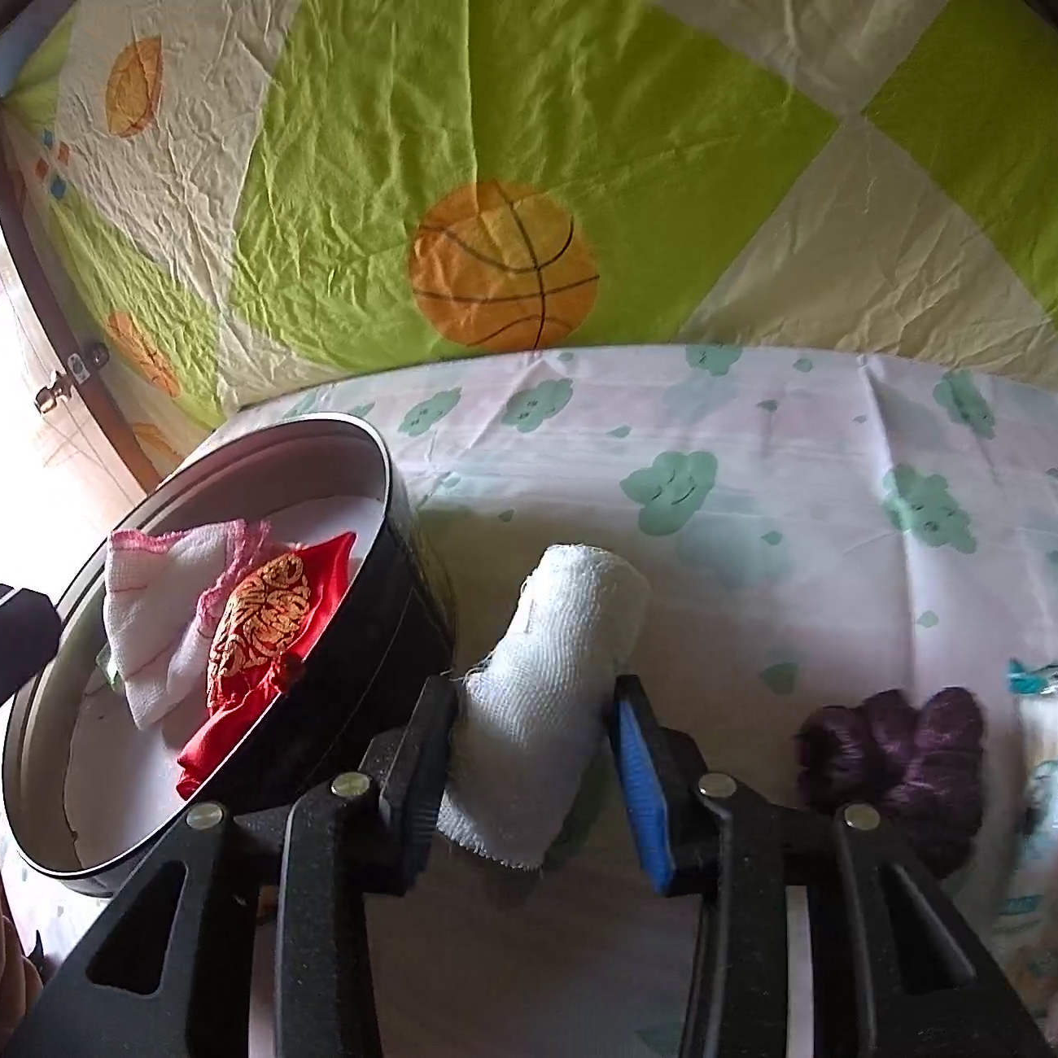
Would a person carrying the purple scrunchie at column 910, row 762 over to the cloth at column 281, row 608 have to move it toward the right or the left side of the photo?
left
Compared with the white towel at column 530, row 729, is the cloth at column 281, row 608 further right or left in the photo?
left
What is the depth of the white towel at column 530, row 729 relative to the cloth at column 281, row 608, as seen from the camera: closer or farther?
closer
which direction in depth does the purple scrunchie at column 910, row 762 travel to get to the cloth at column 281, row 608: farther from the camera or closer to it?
farther
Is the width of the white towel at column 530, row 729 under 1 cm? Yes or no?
no
